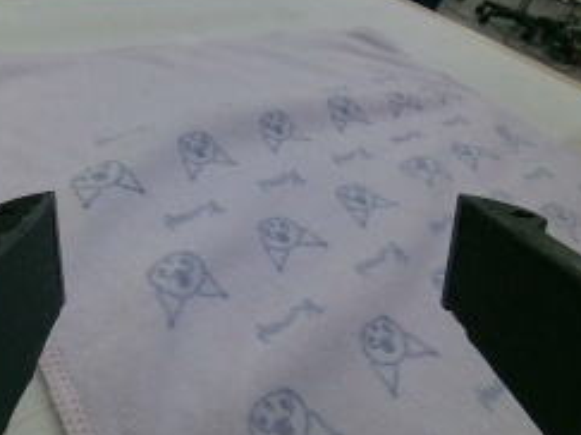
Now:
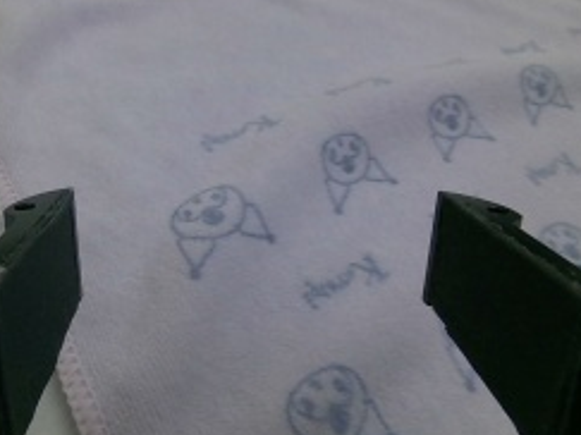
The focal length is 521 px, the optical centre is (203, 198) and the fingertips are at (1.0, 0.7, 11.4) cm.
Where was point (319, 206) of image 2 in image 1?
[178, 175]
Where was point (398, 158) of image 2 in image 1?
[238, 150]
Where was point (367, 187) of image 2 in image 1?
[214, 166]
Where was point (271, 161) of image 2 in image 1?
[143, 147]
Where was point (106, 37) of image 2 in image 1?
[26, 82]
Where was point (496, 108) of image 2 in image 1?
[311, 121]
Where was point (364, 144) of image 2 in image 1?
[211, 140]
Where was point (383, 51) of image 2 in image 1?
[229, 88]
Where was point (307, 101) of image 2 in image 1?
[171, 117]
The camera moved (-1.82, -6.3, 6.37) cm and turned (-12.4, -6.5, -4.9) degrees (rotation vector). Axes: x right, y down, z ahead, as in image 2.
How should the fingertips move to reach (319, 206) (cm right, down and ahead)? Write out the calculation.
In image 1: (178, 175)
Lens distortion: small
With the camera's turn undone = (178, 175) rotated by (12.4, 6.5, 4.9) degrees = (245, 59)
Parallax in y = 59 - 206 = -147 px
Pixels from centre = 59 - 198 = -139 px
Depth = (focal length * move down - pixels from centre * move ahead) / parallax = (521 * (-6.3) - (-139) * 6.37) / (-147) = (-3282.3 - (-885.43)) / (-147) = -2396.87 / (-147) = 16.3 cm
Right of the camera = (x - centre x) * depth / focal length = (319 - 203) * 16.3 / 521 = 3.6 cm
Down from the camera = (y - centre y) * depth / focal length = (206 - 198) * 16.3 / 521 = 0.3 cm
Offset = (right, down, depth) - fingertips = (3.6, 0.3, 16.3) - (1.0, 0.7, 11.4) = (2.6, -0.4, 4.9) cm
Between the fingers? no
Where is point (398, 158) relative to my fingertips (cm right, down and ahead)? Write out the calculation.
In image 1: (238, 150)
Lens distortion: small
With the camera's turn undone = (238, 150) rotated by (12.4, 6.5, 4.9) degrees = (310, 37)
Parallax in y = 37 - 158 = -121 px
Pixels from centre = 37 - 198 = -161 px
Depth = (focal length * move down - pixels from centre * move ahead) / parallax = (521 * (-6.3) - (-161) * 6.37) / (-121) = (-3282.3 - (-1025.57)) / (-121) = -2256.73 / (-121) = 18.7 cm
Right of the camera = (x - centre x) * depth / focal length = (398 - 203) * 18.7 / 521 = 7.0 cm
Down from the camera = (y - centre y) * depth / focal length = (158 - 198) * 18.7 / 521 = -1.4 cm
Offset = (right, down, depth) - fingertips = (7.0, -1.4, 18.7) - (1.0, 0.7, 11.4) = (6.0, -2.1, 7.3) cm
Between the fingers? no
